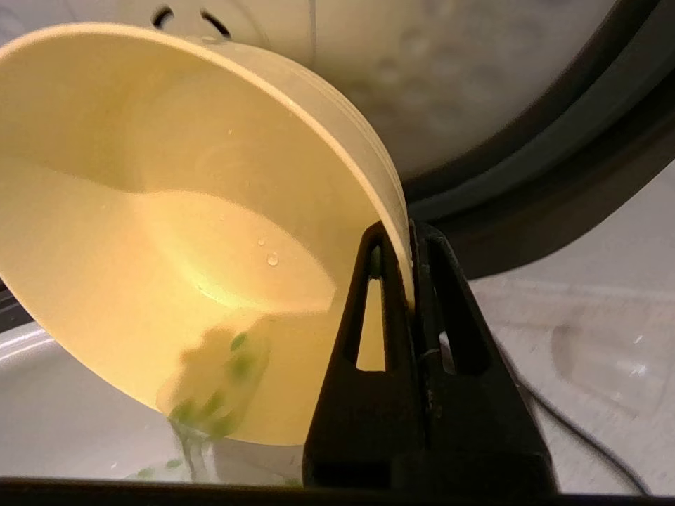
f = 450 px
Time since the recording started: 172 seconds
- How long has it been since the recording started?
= It has been 172 seconds since the recording started.
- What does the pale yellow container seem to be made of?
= Smooth plastic, most likely
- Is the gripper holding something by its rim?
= Yes, the black gripper fingers are pinching the rim of a pale yellow container.
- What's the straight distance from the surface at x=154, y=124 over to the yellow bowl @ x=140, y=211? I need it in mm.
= 39
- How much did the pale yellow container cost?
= The photo can't tell us what the container cost.
